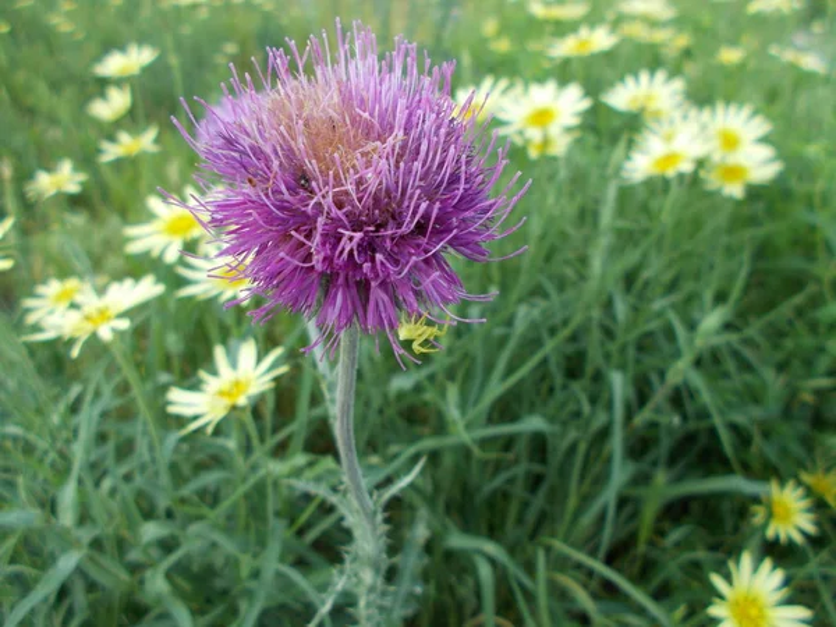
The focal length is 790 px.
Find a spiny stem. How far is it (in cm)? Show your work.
Position in the image: (349, 424)
Edges: (343, 333), (368, 528)
Apparent span = sqrt((368 - 343)^2 + (528 - 333)^2) = 197 px
Actual span: about 3.0 cm
Depth = focal length * actual span / apparent span = 790 * 3.0 / 197 = 12.0 cm
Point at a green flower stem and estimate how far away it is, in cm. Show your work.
Position in the image: (360, 499)
Edges: (343, 335), (374, 624)
Apparent span = sqrt((374 - 343)^2 + (624 - 335)^2) = 291 px
Actual span: about 5.0 cm
Depth = focal length * actual span / apparent span = 790 * 5.0 / 291 = 13.6 cm
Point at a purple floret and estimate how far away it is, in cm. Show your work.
Position in the image: (351, 184)
Edges: (187, 106), (488, 259)
Apparent span = sqrt((488 - 187)^2 + (259 - 106)^2) = 338 px
Actual span: about 5.0 cm
Depth = focal length * actual span / apparent span = 790 * 5.0 / 338 = 11.7 cm
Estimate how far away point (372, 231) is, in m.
0.115
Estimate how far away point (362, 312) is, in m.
0.114
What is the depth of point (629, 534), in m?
0.188
